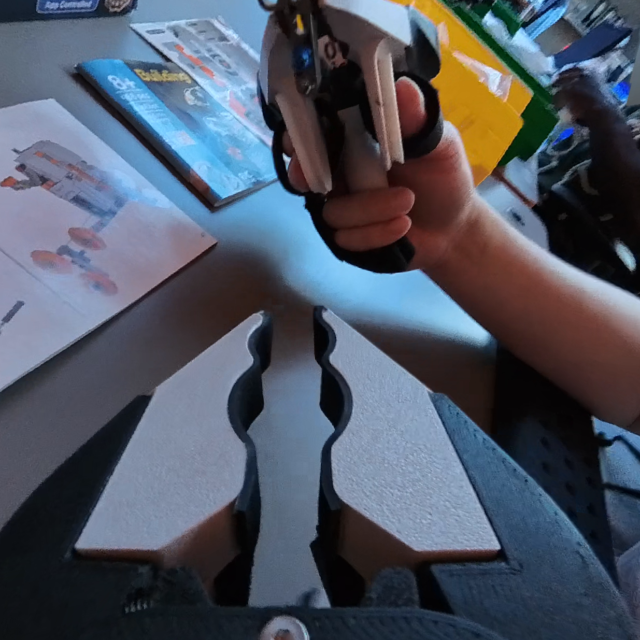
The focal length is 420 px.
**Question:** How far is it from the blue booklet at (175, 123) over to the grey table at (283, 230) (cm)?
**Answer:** Roughly 10.3 centimetres.

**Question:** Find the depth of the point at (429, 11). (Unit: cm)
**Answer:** The depth is 59.3 centimetres.

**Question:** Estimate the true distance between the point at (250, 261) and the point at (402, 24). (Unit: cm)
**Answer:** Straight line: 14.3 centimetres.

